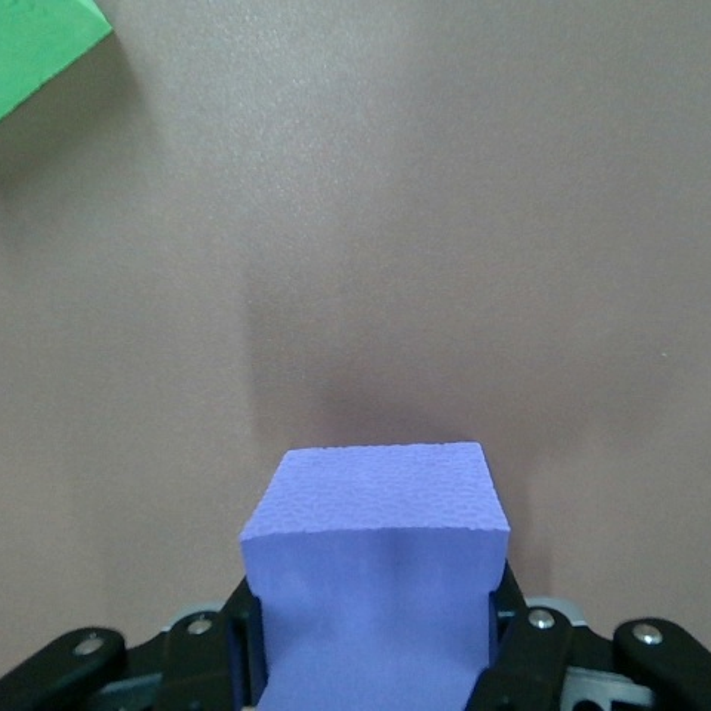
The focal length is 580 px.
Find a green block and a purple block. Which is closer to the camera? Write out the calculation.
Green block: pixel (5, 45), depth: about 14.2 cm
Purple block: pixel (374, 547), depth: about 11.8 cm
Comparison: 11.8 < 14.2
Closer to the camera: purple block
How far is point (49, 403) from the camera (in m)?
0.176
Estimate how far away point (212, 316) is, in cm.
17.3
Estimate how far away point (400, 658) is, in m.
0.123
